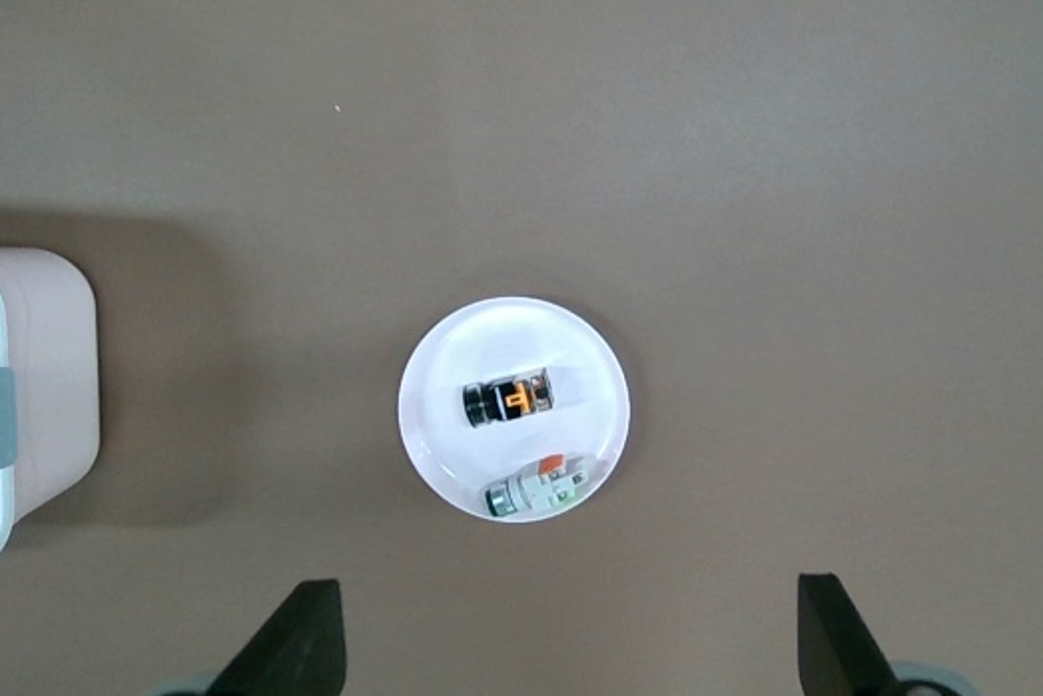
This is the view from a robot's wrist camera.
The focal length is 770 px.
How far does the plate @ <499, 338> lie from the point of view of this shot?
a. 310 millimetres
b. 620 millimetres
b.
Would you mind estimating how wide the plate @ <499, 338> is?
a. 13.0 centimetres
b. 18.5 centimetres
b.
